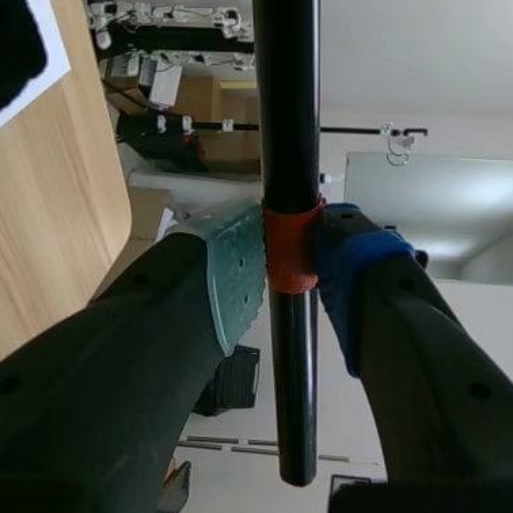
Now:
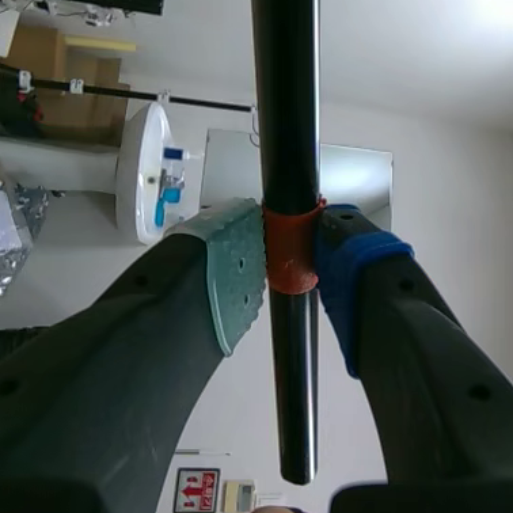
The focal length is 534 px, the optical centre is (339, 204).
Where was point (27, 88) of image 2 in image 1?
[189, 131]
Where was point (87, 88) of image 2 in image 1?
[237, 126]
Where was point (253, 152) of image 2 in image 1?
[390, 172]
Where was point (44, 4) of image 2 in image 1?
[200, 57]
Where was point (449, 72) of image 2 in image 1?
out of view
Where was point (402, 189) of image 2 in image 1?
out of view
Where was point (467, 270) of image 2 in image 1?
out of view
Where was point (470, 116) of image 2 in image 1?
out of view
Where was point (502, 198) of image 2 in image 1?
out of view
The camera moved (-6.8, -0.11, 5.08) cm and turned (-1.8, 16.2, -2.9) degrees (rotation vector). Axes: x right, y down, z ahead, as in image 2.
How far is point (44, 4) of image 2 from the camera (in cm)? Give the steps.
Match in image 1: (200, 57)
Lens distortion: too large to triangulate
Depth by eye ≈ 172.9 cm
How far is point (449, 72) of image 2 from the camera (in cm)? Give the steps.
Match in image 1: out of view, so can't triangulate
Depth by eye ≈ 230.5 cm
